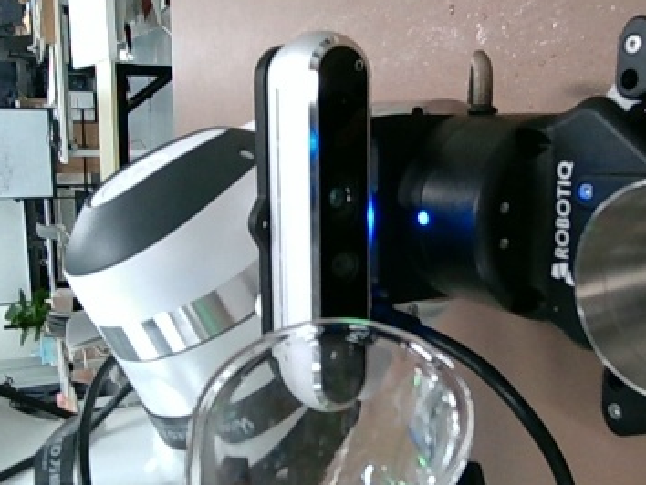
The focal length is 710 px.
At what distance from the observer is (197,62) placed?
107.7cm

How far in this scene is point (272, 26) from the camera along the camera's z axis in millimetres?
742

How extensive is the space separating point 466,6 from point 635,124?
0.246m

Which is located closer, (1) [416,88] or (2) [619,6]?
(2) [619,6]

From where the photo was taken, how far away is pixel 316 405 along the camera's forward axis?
15.1 cm

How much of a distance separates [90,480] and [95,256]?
0.137 m

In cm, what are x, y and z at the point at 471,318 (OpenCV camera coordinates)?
(9.2, 4.6, 42.7)

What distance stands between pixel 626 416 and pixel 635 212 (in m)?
0.064

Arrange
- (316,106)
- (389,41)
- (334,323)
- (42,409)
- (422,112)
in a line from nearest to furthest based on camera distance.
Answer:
(334,323) → (316,106) → (422,112) → (42,409) → (389,41)

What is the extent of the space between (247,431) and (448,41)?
34.5 cm

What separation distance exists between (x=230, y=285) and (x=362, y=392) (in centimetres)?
16.3

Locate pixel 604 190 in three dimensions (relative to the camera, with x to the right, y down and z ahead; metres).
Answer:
(0.081, -0.015, 0.196)

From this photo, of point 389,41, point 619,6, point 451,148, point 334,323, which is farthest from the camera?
point 389,41

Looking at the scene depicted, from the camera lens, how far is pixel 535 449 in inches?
14.75

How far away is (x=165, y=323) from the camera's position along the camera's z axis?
31.0 cm

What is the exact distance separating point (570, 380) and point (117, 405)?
0.803ft

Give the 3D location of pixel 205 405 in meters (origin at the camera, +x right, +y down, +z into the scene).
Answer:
(-0.023, 0.033, 0.146)

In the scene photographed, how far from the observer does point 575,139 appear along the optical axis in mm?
205

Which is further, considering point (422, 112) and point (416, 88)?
point (416, 88)

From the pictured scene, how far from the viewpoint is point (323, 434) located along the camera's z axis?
148mm

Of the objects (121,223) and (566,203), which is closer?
(566,203)

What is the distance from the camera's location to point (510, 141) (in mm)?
219

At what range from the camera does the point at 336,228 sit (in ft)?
0.704
